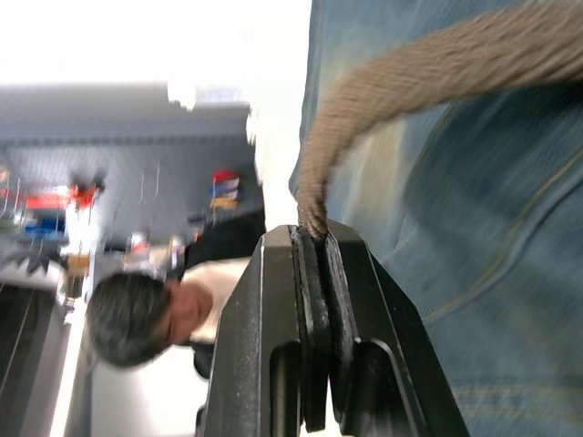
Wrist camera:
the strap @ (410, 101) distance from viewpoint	6.7 centimeters
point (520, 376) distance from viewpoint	10.5 centimeters
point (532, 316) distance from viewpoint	9.6 centimeters
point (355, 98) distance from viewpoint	6.9 centimeters
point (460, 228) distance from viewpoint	11.5 centimeters
